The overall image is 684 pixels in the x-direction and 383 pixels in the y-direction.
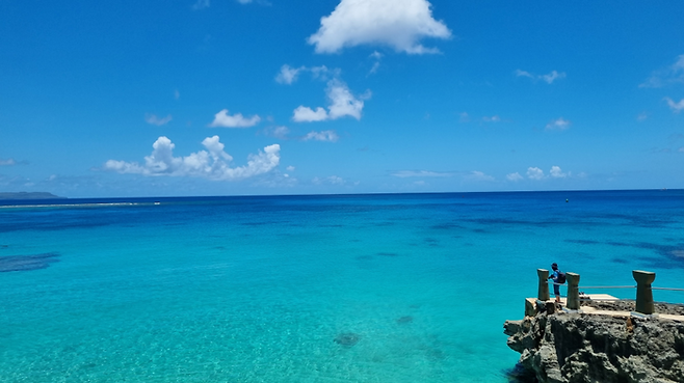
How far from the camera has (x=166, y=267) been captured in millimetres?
27203

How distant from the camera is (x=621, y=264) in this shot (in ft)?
86.2

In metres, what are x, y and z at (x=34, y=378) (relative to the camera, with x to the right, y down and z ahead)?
(-9.46, 5.76, 11.26)

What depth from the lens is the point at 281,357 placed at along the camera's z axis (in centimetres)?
1267

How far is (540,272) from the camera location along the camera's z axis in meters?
10.1

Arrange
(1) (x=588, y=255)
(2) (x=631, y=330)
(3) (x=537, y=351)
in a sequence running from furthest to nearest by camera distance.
(1) (x=588, y=255) > (3) (x=537, y=351) > (2) (x=631, y=330)

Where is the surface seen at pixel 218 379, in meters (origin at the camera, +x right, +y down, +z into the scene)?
(-3.77, 5.76, 11.20)

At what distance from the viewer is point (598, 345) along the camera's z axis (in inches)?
313

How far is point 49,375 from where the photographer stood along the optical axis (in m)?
11.4

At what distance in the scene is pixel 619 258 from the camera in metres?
28.0

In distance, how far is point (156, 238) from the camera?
42750mm

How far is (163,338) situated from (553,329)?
13.5m

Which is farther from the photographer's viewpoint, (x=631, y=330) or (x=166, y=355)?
(x=166, y=355)

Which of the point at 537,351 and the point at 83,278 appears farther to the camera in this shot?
the point at 83,278

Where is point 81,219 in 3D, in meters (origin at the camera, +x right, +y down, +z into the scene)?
(-52.04, 5.61, 73.06)

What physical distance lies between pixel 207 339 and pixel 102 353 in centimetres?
351

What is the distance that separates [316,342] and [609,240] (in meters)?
36.3

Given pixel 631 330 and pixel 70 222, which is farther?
pixel 70 222

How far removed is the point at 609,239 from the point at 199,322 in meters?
40.2

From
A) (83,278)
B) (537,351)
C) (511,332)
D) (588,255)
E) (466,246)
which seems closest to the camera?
(537,351)

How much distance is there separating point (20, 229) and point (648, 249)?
76699 millimetres

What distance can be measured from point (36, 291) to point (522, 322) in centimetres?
2489

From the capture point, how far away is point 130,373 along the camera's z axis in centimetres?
1162
